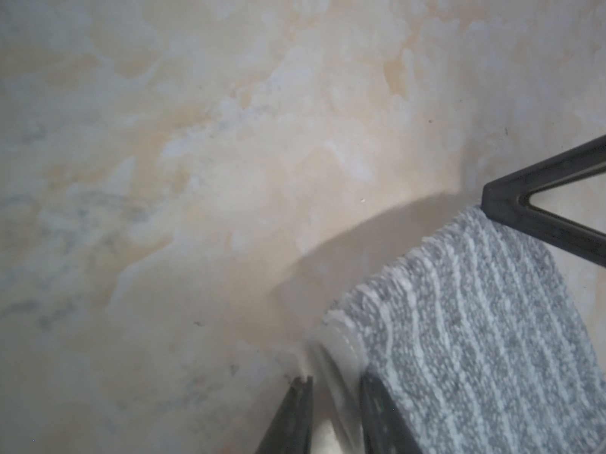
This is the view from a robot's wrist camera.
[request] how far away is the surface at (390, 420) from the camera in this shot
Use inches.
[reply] 2.6
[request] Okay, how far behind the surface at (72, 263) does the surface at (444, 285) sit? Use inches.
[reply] 0.9
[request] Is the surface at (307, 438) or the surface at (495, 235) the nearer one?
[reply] surface at (307, 438)
